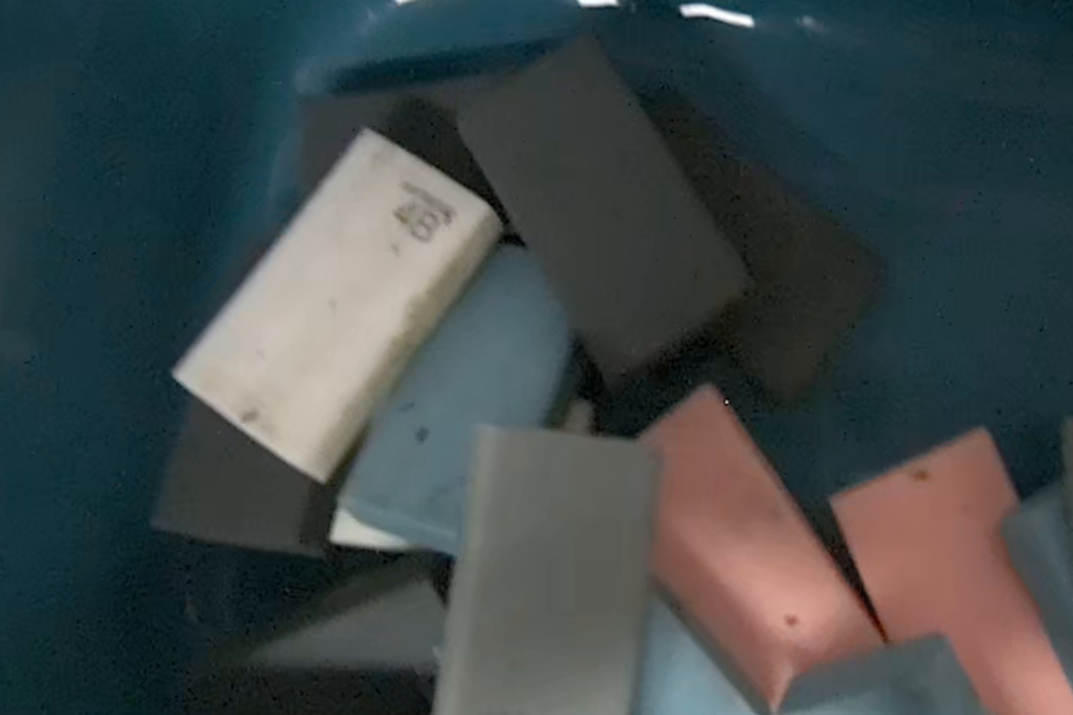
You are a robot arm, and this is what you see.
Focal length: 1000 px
**Give your best guess for how wide the dark eraser at x=644, y=270 is. Report lengths in millimetres. Roughly is fine.**
24

**Longest visible extent of the dark eraser at x=644, y=270? Report lengths in millimetres. Roughly is fine.**
46

**Depth to the dark eraser at x=644, y=270, please. Report lengths in millimetres. Roughly is fine.**
143

